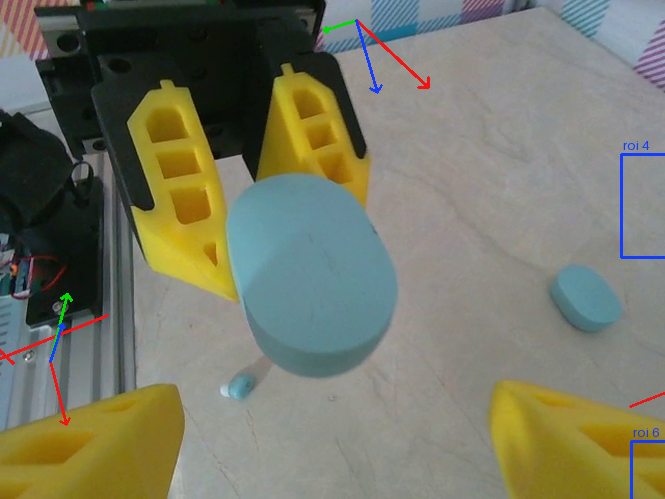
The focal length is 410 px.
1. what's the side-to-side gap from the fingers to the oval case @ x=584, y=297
Right: 8.7 inches
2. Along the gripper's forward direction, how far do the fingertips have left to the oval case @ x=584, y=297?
~9.1 inches
